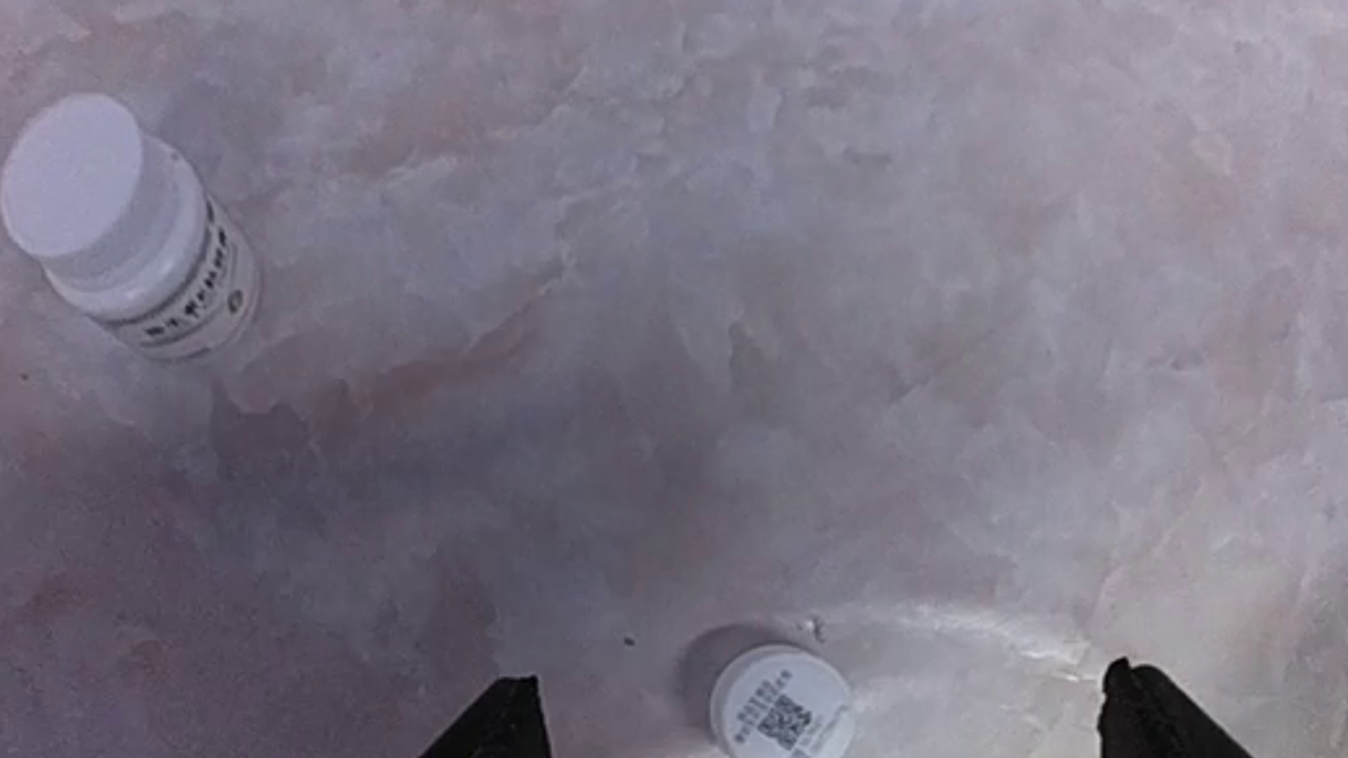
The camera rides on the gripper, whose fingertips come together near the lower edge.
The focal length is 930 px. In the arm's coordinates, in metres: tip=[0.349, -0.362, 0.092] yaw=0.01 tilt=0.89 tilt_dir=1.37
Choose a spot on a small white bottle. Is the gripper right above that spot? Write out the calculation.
Small white bottle: at (100, 199)
Spot straight below the gripper: (730, 693)
Gap right in the picture ≈ -0.108 m
Gap up in the picture ≈ 0.064 m
Picture right, in the arm's axes = (cos(yaw), sin(yaw)) = (cos(0.01), sin(0.01)) = (1.000, 0.010)
Picture up, in the arm's axes = (-sin(yaw), cos(yaw)) = (-0.010, 1.000)
Move = gap right × picture right + gap up × picture up = -0.108 × (1.000, 0.010) + 0.064 × (-0.010, 1.000) = (-0.109, 0.063) m
New position = tip + move = (0.349, -0.362) + (-0.109, 0.063) = (0.240, -0.299) m
Length of the move = √((-0.109)² + 0.063²) = 0.126 m
Lined up (within 0.02 m)? 0.126 ≥ 0.02, so no
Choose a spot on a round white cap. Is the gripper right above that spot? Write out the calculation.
Round white cap: at (779, 709)
Spot straight below the gripper: (730, 693)
Gap right in the picture ≈ 0.009 m
Gap up in the picture ≈ -0.003 m
Picture right, in the arm's axes = (cos(yaw), sin(yaw)) = (cos(0.01), sin(0.01)) = (1.000, 0.010)
Picture up, in the arm's axes = (-sin(yaw), cos(yaw)) = (-0.010, 1.000)
Move = gap right × picture right + gap up × picture up = 0.009 × (1.000, 0.010) + (-0.003) × (-0.010, 1.000) = (0.009, -0.003) m
New position = tip + move = (0.349, -0.362) + (0.009, -0.003) = (0.358, -0.365) m
Length of the move = √(0.009² + (-0.003)²) = 0.009 m
Lined up (within 0.02 m)? 0.009 < 0.02, so yes
